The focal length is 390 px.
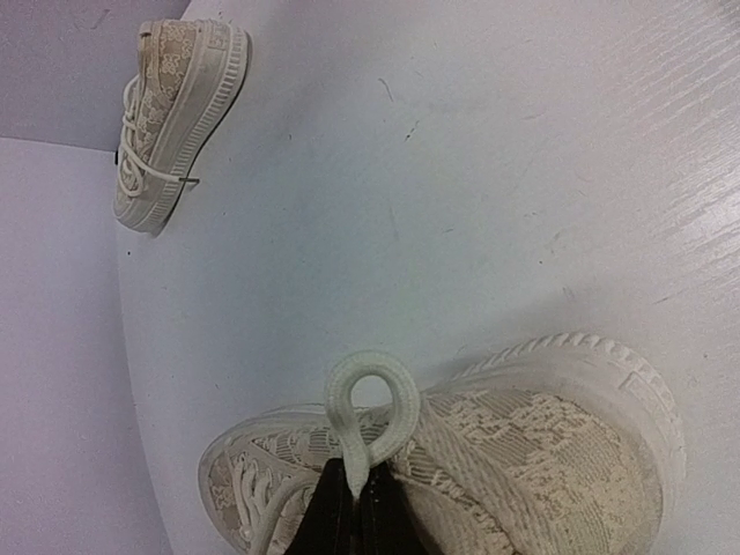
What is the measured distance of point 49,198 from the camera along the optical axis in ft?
1.833

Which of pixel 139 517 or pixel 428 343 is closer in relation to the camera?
pixel 428 343

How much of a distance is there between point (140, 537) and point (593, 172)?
28.07 inches

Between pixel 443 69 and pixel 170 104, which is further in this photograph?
pixel 170 104

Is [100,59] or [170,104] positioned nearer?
[170,104]

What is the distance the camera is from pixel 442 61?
15.3cm

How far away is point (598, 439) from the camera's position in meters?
0.074

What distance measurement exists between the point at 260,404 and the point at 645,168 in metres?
0.243

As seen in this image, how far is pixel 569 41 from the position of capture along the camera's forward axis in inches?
4.48

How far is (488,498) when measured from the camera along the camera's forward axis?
6.5cm

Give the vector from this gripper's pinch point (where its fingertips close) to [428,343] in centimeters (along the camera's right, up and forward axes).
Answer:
(2.7, 2.2, 6.3)

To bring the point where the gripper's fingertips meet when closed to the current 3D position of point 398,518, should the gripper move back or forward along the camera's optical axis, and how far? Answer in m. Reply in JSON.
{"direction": "back", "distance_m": 0.030}

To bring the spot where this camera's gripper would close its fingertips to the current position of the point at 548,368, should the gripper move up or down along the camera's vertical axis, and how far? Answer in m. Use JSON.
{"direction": "up", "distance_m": 0.020}

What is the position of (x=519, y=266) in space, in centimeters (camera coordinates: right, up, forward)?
(5.6, 0.1, 13.1)

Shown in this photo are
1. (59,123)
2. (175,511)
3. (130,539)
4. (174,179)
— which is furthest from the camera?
(59,123)

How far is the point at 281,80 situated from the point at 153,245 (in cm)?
27.9

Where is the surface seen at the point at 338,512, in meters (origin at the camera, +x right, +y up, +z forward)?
(-0.004, -0.047, 0.067)

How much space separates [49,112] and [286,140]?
0.633m

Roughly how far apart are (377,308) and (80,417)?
57.9 centimetres

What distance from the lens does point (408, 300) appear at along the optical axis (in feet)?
0.537

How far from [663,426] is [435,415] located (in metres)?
0.074

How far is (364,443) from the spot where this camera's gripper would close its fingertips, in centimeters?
0.7

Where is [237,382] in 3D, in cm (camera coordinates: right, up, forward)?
(-8.8, -8.0, 26.5)

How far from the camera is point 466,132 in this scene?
0.146m

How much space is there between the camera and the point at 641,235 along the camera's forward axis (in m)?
0.101

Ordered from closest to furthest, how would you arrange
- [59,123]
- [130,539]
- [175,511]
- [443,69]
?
[443,69], [175,511], [130,539], [59,123]

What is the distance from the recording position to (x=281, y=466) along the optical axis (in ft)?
0.429
